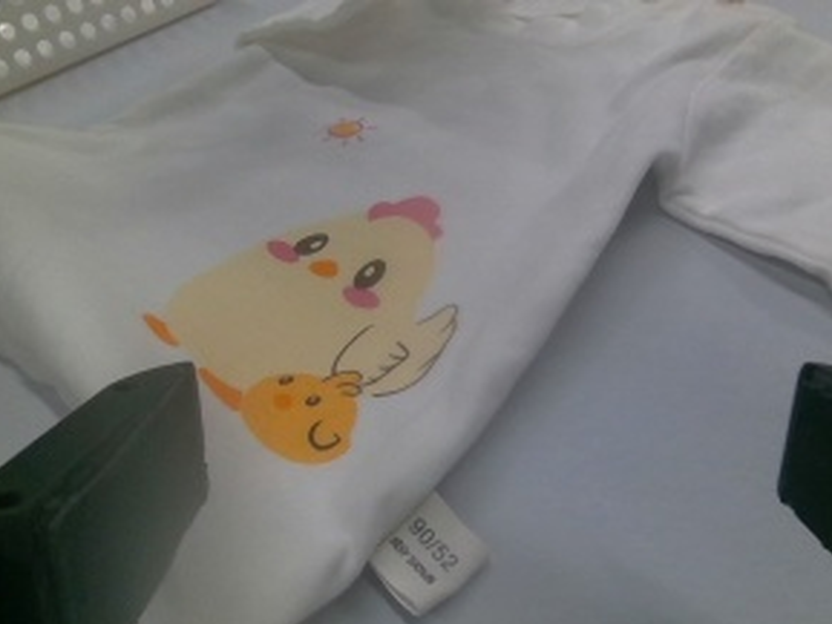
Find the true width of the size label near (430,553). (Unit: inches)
0.9 inches
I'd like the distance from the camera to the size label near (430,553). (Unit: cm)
13.9 centimeters
